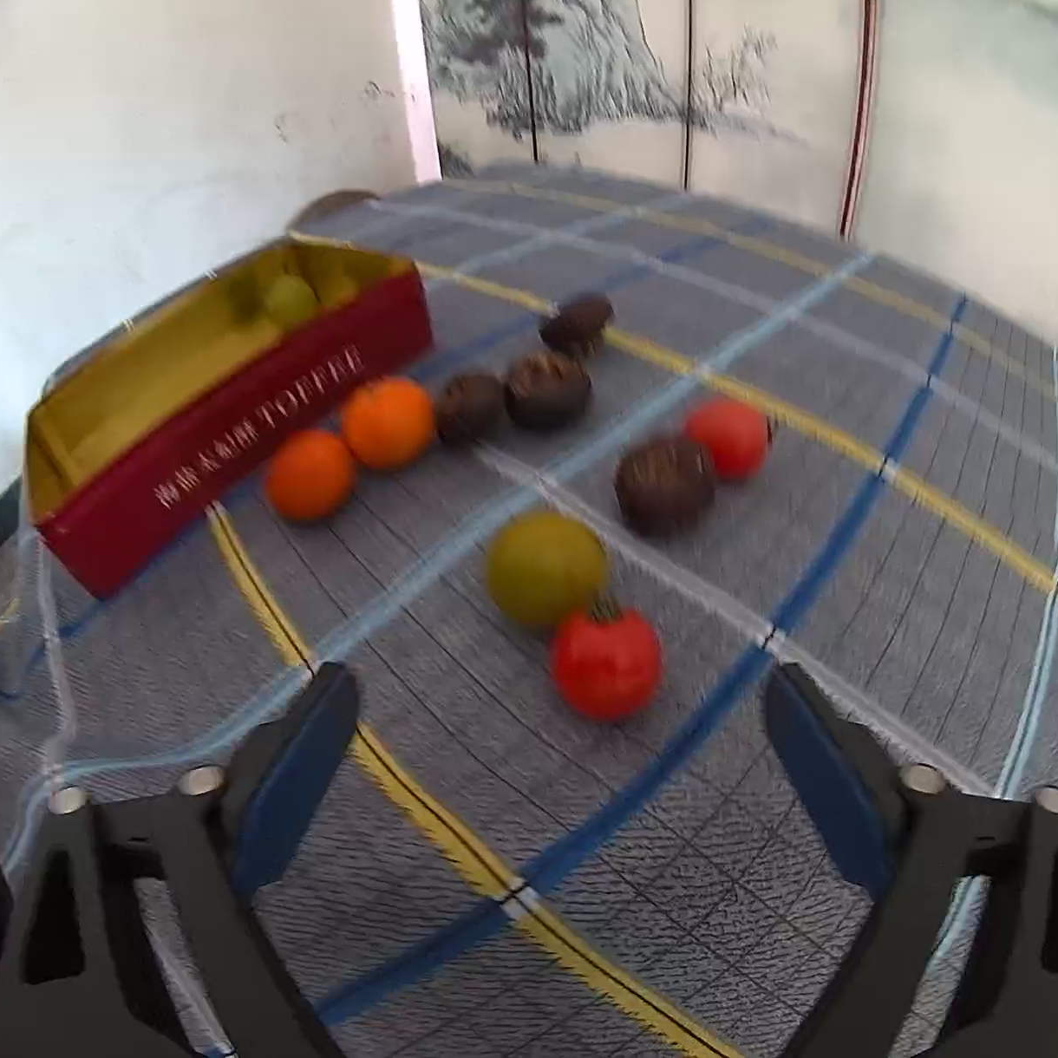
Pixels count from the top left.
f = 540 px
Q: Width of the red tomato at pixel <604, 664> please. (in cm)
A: 3.0 cm
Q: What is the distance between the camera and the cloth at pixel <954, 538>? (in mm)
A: 180 mm
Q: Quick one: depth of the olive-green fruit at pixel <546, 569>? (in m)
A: 0.146 m
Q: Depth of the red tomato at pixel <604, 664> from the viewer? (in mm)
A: 129 mm
